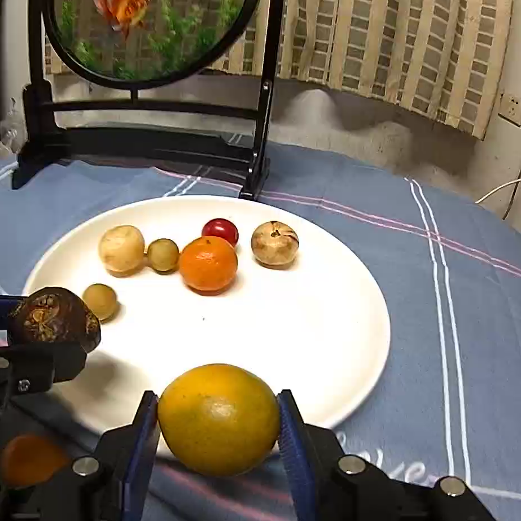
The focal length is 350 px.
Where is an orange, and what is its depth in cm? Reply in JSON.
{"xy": [207, 263], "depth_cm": 24.7}
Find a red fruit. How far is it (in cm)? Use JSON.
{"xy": [219, 227], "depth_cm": 28.7}
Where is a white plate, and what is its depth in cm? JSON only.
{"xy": [310, 327], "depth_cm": 24.4}
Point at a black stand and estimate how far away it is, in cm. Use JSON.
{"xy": [50, 143], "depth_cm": 44.6}
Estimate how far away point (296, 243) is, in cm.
28.0
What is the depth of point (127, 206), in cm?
30.1
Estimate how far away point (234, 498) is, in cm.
15.9
